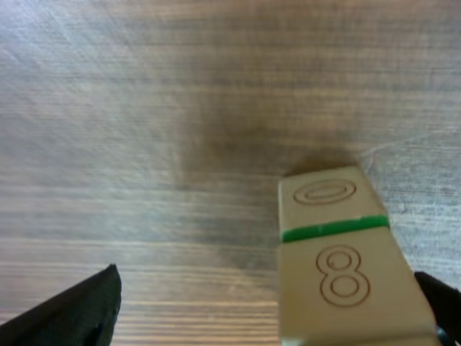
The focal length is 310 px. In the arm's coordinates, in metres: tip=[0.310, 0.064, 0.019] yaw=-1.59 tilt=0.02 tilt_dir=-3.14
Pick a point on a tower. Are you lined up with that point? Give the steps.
Tower: pixel (338, 251)
Spot straight below the gripper: (264, 225)
Offset right in the image ~ 0.020 m
Offset up in the image ~ 0.019 m (measured in the arm's xy plane; from this camera angle, the point appears below the landing spot)
Image right, in the arm's axes = (cos(yaw), sin(yaw)) = (cos(-1.59), sin(-1.59)) = (-0.019, -1.000)
Image up, in the arm's axes = (-sin(yaw), cos(yaw)) = (1.000, -0.019)
Move = offset right * image right + offset up * image up = 0.020 * (-0.019, -1.000) + 0.019 * (1.000, -0.019) = (0.019, -0.020) m
Target = tip + move = (0.310, 0.064) + (0.019, -0.020) = (0.329, 0.044) m
Distance to move = sqrt(0.019**2 + (-0.020)**2) = 0.028 m
Lined up (within 0.02 m)? 0.028 >= 0.02, so no
